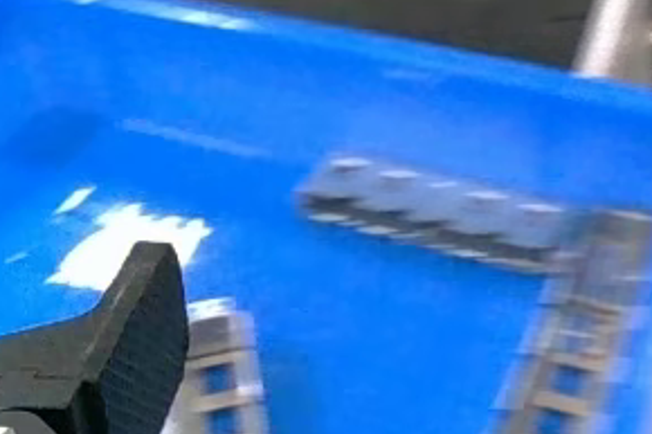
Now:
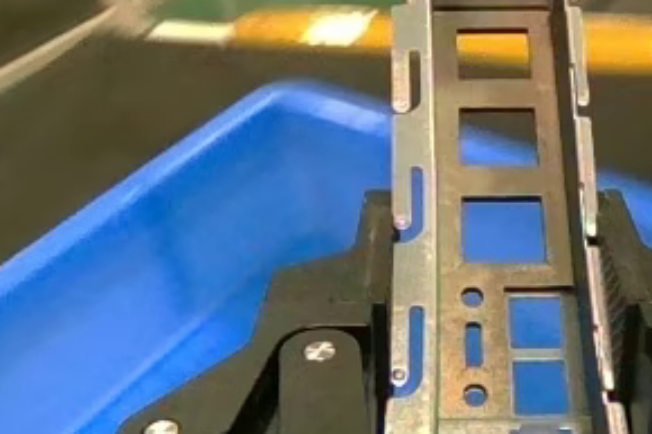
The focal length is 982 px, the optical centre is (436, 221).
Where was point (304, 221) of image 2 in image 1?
[40, 94]
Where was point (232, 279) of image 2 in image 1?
out of view
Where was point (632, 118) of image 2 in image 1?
out of view
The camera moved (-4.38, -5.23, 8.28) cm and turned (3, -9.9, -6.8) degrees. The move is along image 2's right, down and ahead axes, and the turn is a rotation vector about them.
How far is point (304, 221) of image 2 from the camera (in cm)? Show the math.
In image 1: (40, 94)
Lens distortion: small
Corrected for the turn = (40, 94) rotated by (-3, 9.9, 6.8) degrees = (241, 117)
Disparity in y = 117 - 221 = -104 px
Pixels from centre = 117 - 221 = -104 px
Depth = (focal length * move down - pixels from centre * move ahead) / disparity = (982 * (-5.23) - (-104) * 8.28) / (-104) = (-5135.86 - (-861.12)) / (-104) = -4274.74 / (-104) = 41.1 cm
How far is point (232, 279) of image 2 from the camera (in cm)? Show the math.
In image 1: out of view, so can't triangulate
Estimated depth: about 39.3 cm
